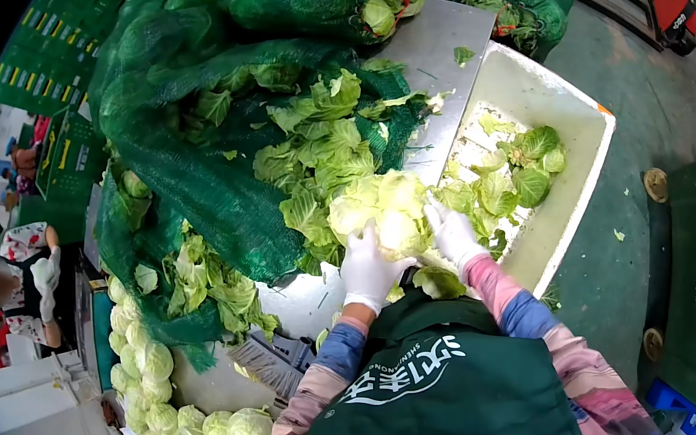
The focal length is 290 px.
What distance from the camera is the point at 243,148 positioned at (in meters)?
0.671

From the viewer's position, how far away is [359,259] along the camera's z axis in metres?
0.442

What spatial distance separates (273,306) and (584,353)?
0.606 m

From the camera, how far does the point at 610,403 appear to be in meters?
0.138

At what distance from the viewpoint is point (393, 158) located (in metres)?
0.558

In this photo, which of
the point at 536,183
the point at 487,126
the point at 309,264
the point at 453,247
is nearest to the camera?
the point at 453,247

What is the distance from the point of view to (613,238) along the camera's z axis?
3.298ft

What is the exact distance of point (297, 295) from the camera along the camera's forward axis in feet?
2.013

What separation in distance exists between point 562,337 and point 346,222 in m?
0.416

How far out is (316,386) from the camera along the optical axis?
0.327 meters

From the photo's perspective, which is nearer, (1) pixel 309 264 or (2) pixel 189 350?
(1) pixel 309 264

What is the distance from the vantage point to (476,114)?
0.952 m

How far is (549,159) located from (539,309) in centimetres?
72.8

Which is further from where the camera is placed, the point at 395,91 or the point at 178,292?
the point at 178,292

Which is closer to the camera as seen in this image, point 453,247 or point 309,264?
point 453,247

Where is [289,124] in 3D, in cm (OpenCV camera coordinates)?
(-12.5, -19.3, 56.9)

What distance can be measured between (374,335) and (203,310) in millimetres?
439

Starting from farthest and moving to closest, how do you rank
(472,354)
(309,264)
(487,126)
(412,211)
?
(487,126)
(309,264)
(412,211)
(472,354)

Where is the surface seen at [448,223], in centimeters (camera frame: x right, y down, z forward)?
(16.2, 0.8, 44.8)

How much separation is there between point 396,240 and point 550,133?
77.4 cm

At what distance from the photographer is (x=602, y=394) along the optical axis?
0.510 feet

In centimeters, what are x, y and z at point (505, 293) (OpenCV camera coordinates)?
(21.3, 10.2, 34.3)

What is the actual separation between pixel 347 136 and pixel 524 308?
443 millimetres
